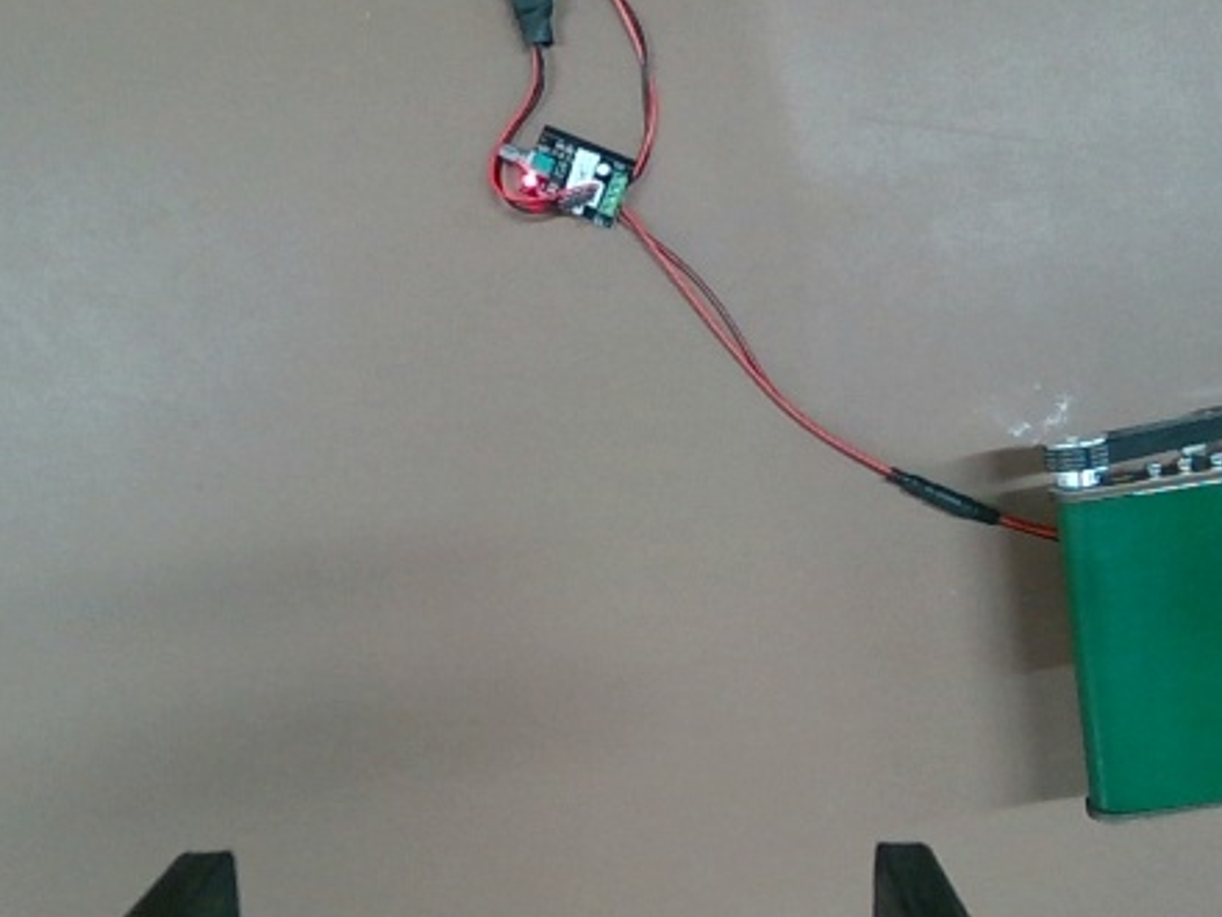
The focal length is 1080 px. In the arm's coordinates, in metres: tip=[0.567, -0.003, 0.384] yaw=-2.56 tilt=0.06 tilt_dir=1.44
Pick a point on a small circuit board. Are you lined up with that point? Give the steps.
Small circuit board: at (587, 173)
Going straight down, the gripper lands at: (640, 485)
Gap right in the picture ≈ -0.022 m
Gap up in the picture ≈ 0.156 m
Picture right, in the arm's axes = (cos(yaw), sin(yaw)) = (cos(-2.56), sin(-2.56)) = (-0.836, -0.549)
Picture up, in the arm's axes = (-sin(yaw), cos(yaw)) = (0.549, -0.836)
Move = gap right * picture right + gap up * picture up = -0.022 * (-0.836, -0.549) + 0.156 * (0.549, -0.836) = (0.104, -0.118) m
Target = tip + move = (0.567, -0.003) + (0.104, -0.118) = (0.671, -0.121) m
Length of the move = sqrt(0.104^2 + (-0.118)^2) = 0.157 m
Lined up (within 0.02 m)? 0.157 >= 0.02, so no
